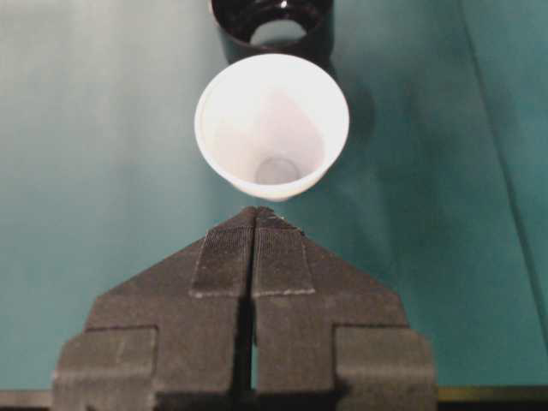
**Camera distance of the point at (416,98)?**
Approx. 376 millimetres.

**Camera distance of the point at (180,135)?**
Approx. 376 millimetres.

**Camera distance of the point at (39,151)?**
Approx. 378 millimetres.

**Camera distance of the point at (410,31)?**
Approx. 396 millimetres.

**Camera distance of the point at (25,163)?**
Approx. 375 millimetres.

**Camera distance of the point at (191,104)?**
Approx. 384 millimetres.

